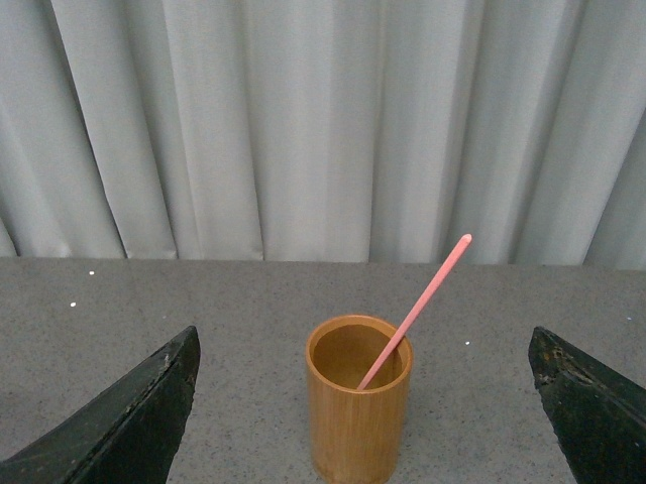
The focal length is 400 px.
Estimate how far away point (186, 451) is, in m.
0.37
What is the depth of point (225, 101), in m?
0.52
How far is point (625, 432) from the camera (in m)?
0.07
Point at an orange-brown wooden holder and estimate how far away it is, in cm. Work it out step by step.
Location: (355, 424)
Opposite edges: (309, 399), (406, 399)
Apparent span = 406 - 309 = 97 px
Actual span ~ 7.3 cm
Depth = focal length * actual span / apparent span = 400 * 7.3 / 97 = 30.1 cm
